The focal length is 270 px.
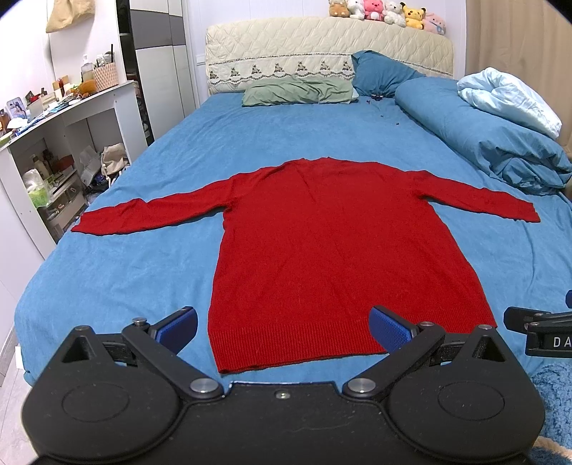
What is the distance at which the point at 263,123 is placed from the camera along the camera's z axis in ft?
3.356

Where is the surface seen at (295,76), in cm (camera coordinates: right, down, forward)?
(6.6, -114.2, 149.9)

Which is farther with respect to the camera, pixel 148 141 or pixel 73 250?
pixel 148 141

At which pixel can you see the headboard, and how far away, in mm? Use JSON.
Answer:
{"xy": [322, 47], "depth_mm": 1373}

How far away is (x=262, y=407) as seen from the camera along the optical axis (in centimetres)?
5.4

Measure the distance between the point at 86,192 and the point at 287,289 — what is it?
4.125ft

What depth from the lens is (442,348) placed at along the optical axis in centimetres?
8.4

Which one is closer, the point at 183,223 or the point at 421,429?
the point at 421,429

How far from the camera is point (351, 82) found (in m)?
1.419

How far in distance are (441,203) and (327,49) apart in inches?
58.86

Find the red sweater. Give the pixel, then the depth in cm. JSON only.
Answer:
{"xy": [333, 250], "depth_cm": 41.7}

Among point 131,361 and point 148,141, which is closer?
point 131,361

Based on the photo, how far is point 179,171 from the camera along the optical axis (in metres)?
0.705

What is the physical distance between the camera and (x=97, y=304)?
355mm

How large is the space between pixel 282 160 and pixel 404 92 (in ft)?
2.950

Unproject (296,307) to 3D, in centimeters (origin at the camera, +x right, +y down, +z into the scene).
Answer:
(1.5, 7.8, 34.2)

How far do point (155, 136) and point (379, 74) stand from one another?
1.382 m

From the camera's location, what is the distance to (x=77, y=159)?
960 millimetres

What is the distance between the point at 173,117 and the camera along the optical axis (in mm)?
1399
